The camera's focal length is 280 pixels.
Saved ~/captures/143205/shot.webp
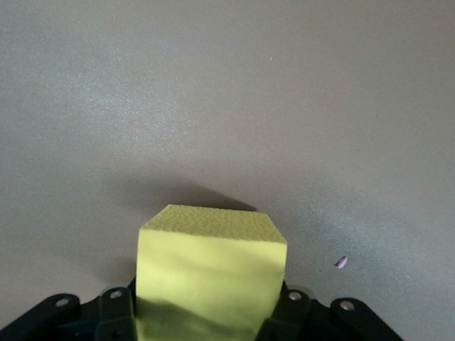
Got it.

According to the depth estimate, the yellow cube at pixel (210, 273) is 11.1 cm from the camera.
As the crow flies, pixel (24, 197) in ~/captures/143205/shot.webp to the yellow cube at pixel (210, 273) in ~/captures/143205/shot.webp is 12.8 cm.
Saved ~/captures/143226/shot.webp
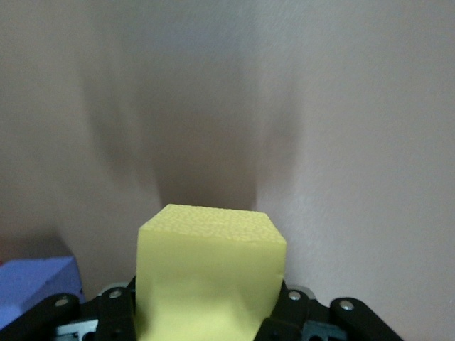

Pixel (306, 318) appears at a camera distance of 10.3 cm.
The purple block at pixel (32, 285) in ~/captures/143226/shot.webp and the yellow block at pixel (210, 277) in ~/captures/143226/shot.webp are 15.8 cm apart.
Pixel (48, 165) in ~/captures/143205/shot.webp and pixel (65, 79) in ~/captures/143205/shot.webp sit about 5.2 cm from each other.
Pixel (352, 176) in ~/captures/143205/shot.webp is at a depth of 18.0 cm.
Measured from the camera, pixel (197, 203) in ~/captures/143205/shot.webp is 17.2 cm away.
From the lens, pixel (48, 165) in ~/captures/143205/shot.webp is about 16.3 cm away.
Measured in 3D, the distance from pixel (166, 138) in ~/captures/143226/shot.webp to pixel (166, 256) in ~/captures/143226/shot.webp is 10.7 cm.
